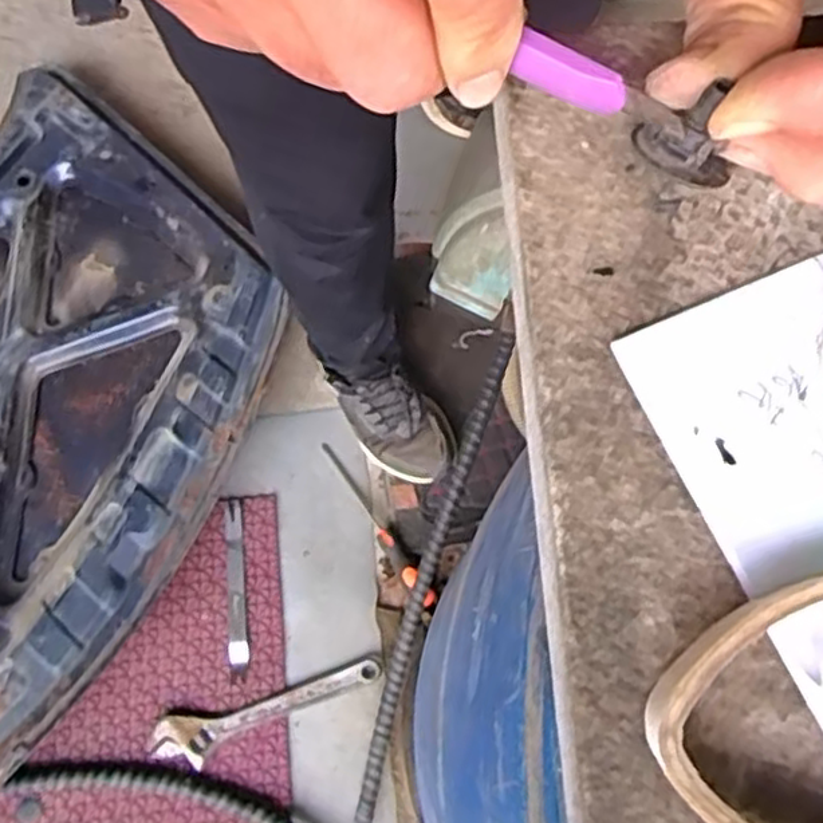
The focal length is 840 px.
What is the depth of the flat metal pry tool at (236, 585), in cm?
109.4
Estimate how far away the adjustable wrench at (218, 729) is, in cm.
102.3
